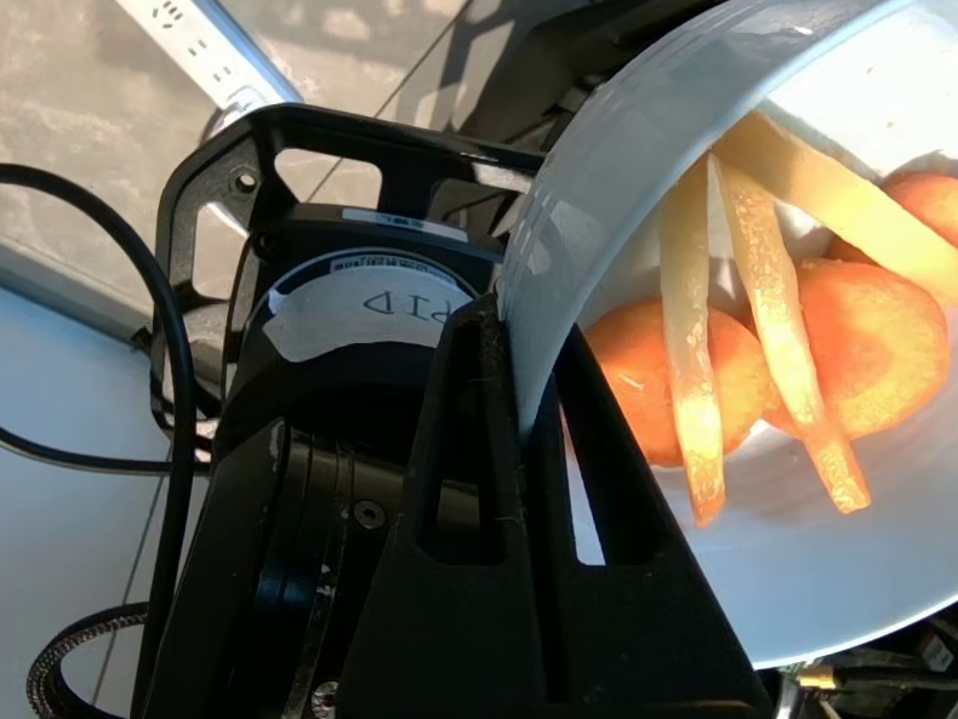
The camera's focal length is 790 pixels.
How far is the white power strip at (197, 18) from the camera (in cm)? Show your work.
Real size ≈ 6.6 cm
Endpoints: (162, 50), (218, 0)
Size in pixels = √((218 − 162)² + (50 − 0)²) = 75 px
Depth = focal length × real size / size in pixels = 790 × 6.6 / 75 = 69.5 cm
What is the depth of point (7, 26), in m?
0.724
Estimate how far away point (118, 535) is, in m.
0.834
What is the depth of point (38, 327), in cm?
92.3
